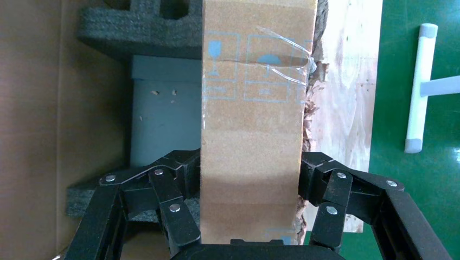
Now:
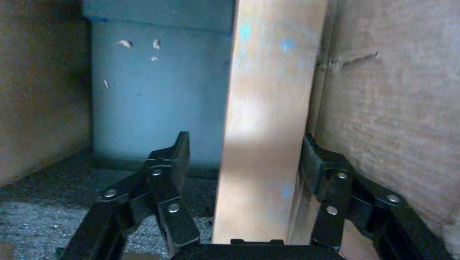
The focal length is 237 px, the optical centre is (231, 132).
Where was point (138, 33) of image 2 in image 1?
[162, 86]
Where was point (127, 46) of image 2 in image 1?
[156, 94]
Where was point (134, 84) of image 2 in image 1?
[159, 118]
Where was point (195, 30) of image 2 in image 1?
[198, 83]
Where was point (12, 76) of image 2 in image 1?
[90, 115]
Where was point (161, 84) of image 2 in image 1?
[177, 118]
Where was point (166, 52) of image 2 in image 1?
[180, 97]
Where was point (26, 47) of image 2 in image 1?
[97, 98]
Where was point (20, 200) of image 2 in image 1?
[92, 189]
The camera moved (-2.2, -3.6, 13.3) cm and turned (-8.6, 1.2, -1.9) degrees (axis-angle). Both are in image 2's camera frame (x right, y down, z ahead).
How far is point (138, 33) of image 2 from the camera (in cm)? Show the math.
Same point in image 1: (162, 86)
Lens distortion: small
Without the rotation = (162, 86) rotated by (8.6, -1.2, 1.9) degrees = (156, 45)
Parallax in x = 156 - 138 = 18 px
Pixels from centre = 156 - 231 = -75 px
Depth = (focal length × move right - pixels from centre × move ahead) / parallax = (237 × (-2.2) - (-75) × 13.3) / 18 = (-521.4 - (-997.5)) / 18 = 476.1 / 18 = 26.5 cm
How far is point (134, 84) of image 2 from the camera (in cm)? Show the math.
Same point in image 1: (159, 118)
Lens distortion: small
Without the rotation = (159, 118) rotated by (8.6, -1.2, 1.9) degrees = (153, 79)
Parallax in x = 153 - 134 = 19 px
Pixels from centre = 153 - 231 = -78 px
Depth = (focal length × move right - pixels from centre × move ahead) / parallax = (237 × (-2.2) - (-78) × 13.3) / 19 = (-521.4 - (-1037.4)) / 19 = 516 / 19 = 27.2 cm
